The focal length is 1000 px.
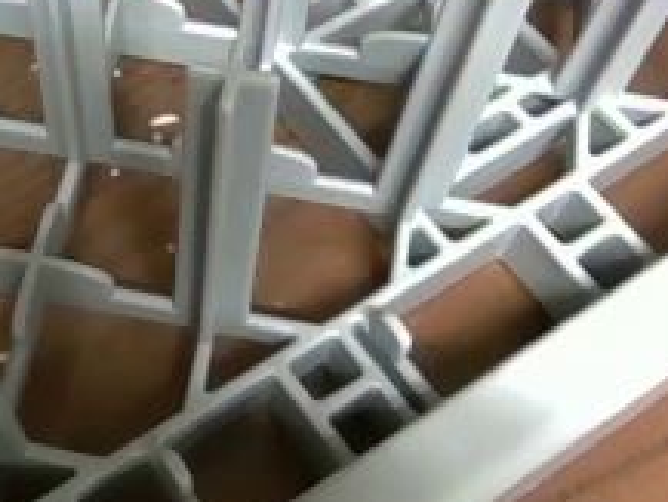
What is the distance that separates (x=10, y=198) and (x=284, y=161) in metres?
0.065

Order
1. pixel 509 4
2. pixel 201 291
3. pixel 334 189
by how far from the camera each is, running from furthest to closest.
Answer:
pixel 334 189 → pixel 201 291 → pixel 509 4

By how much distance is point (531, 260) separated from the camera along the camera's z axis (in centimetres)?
23.4

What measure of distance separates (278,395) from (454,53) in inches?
2.93

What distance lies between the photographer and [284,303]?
22.5cm

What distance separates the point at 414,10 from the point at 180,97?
62 mm

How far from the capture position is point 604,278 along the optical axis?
237mm

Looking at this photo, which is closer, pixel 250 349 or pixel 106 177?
pixel 250 349

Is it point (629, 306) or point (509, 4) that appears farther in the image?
point (629, 306)

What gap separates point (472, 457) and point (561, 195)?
0.241 ft

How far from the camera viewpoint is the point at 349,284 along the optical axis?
0.230 meters

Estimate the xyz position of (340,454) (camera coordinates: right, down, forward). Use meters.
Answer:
(0.001, 0.041, 0.200)

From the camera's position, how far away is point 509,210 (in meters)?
0.232

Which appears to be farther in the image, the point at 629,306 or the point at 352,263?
the point at 352,263

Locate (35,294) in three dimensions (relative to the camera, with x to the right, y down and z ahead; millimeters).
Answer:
(-62, 9, 203)

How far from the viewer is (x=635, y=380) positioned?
20.0cm

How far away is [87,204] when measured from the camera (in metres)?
0.234

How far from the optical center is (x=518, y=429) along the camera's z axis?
190 mm

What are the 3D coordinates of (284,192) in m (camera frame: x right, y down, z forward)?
(-0.012, -0.013, 0.232)

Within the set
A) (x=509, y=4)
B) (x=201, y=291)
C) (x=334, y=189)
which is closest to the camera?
(x=509, y=4)

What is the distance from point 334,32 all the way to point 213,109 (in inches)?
4.13

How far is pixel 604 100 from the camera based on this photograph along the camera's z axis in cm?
25.0

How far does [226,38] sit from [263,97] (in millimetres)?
105
